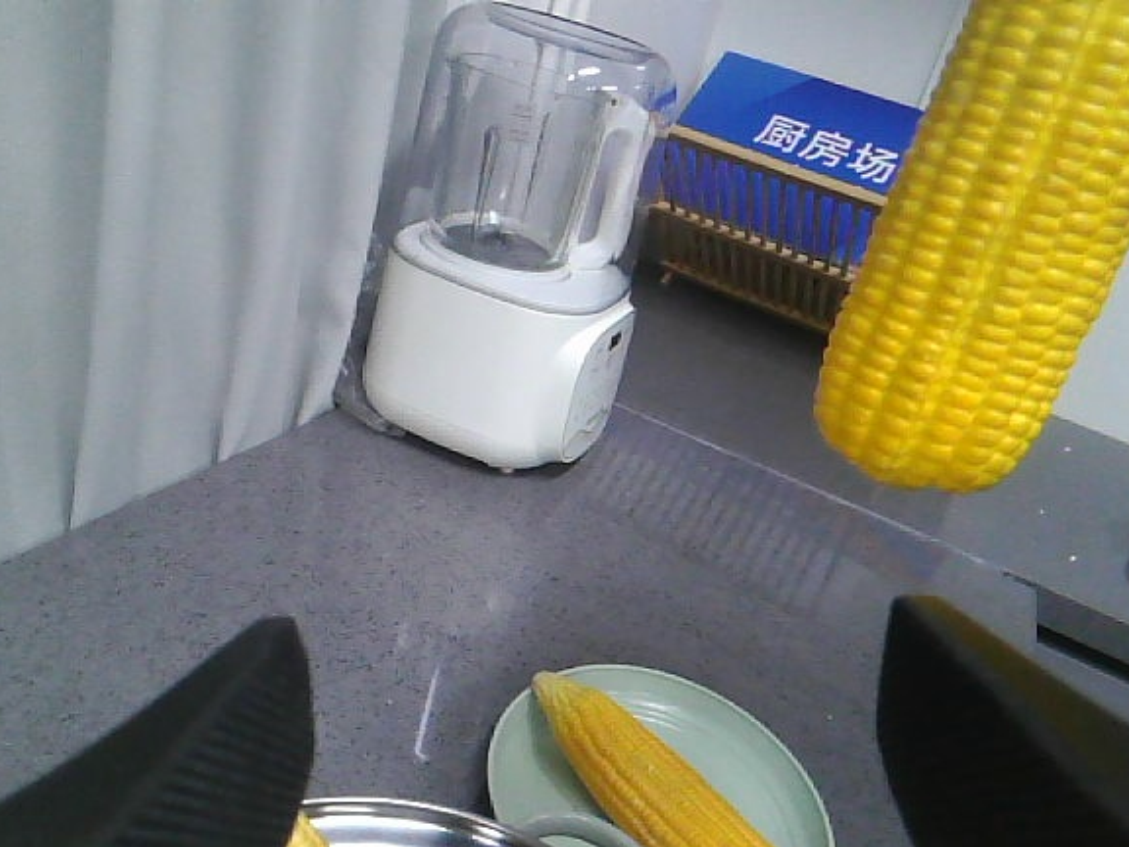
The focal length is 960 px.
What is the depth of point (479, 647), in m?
0.650
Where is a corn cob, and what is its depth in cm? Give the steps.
Pixel: (1051, 126)
Edge pixels: (900, 174), (1115, 268)
Size in pixels = √((1115 − 900)² + (268 − 174)²) = 235 px
Physical size ≈ 4.1 cm
Distance from the camera = focal length × physical size ÷ size in pixels = 960 × 4.1 ÷ 235 = 16.7 cm
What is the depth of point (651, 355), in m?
1.219
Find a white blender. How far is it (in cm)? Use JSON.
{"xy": [506, 314], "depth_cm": 77.7}
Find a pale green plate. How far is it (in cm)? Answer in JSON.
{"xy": [737, 753], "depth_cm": 60.2}
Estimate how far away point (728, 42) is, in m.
1.462
